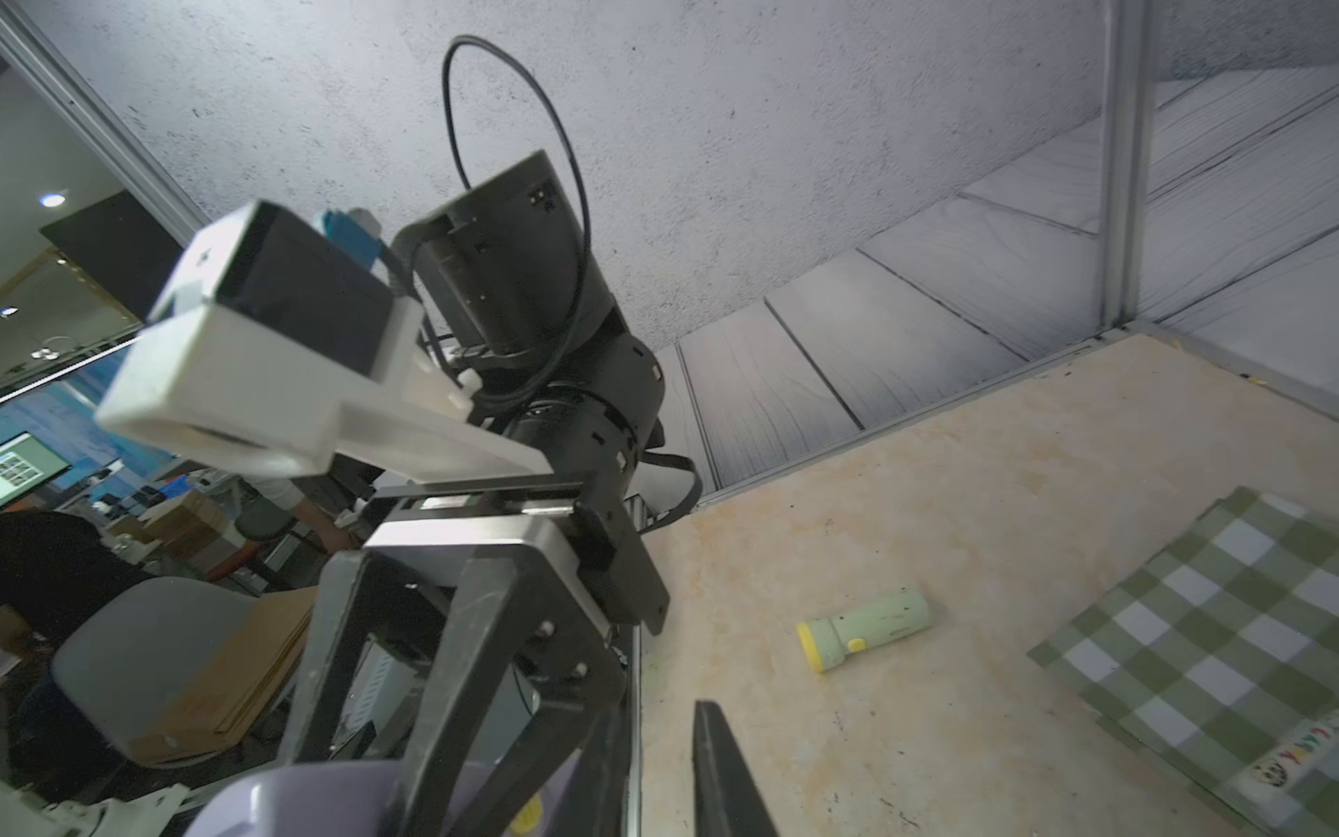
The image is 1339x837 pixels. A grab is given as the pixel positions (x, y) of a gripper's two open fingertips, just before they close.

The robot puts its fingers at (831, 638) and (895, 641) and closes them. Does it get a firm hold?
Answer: No

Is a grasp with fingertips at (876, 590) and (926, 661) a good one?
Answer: Yes

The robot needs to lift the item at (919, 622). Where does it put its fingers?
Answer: [[880, 676], [887, 587]]

